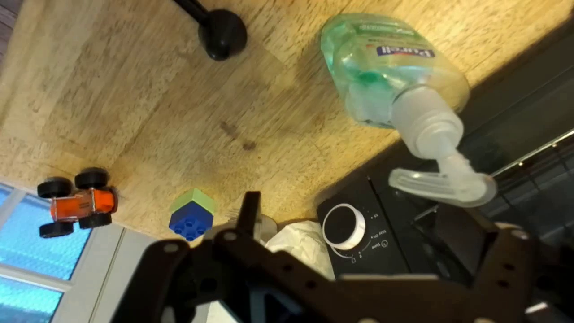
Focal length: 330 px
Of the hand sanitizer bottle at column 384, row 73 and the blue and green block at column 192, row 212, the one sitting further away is the blue and green block.
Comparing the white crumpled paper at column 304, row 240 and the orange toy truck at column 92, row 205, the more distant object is the white crumpled paper.
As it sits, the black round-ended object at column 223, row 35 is 33 mm tall.
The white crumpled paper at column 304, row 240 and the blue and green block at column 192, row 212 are 137 mm apart.
